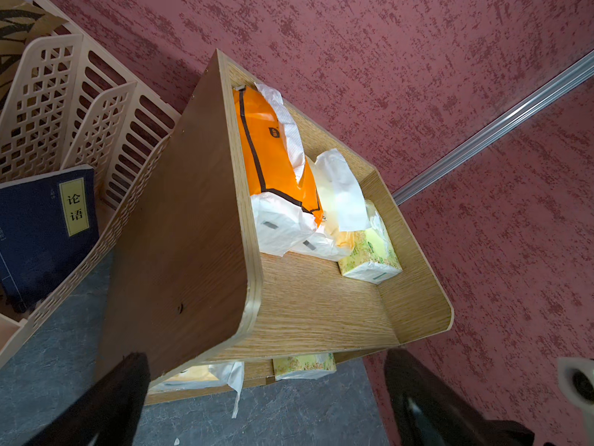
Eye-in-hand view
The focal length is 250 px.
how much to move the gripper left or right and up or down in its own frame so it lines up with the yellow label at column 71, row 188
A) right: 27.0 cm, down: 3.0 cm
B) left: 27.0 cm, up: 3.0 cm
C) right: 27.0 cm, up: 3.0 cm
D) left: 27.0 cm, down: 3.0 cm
D) left: 27.0 cm, down: 3.0 cm

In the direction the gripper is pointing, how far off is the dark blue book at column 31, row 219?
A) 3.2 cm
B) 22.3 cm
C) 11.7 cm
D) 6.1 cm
B) 22.3 cm

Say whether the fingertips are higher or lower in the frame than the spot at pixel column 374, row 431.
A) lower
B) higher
B) higher

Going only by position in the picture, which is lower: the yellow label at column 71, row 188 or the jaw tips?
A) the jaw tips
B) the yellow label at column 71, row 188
A) the jaw tips

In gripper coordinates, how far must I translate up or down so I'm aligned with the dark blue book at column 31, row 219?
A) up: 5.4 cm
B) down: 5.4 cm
B) down: 5.4 cm

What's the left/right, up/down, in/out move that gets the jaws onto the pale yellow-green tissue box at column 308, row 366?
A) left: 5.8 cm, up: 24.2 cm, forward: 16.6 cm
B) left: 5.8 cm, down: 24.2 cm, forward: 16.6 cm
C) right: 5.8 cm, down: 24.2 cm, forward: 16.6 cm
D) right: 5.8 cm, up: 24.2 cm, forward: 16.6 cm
C) right: 5.8 cm, down: 24.2 cm, forward: 16.6 cm

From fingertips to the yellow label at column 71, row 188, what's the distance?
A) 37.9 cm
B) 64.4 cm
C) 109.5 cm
A) 37.9 cm

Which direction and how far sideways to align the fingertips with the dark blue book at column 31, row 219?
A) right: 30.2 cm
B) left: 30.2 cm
B) left: 30.2 cm

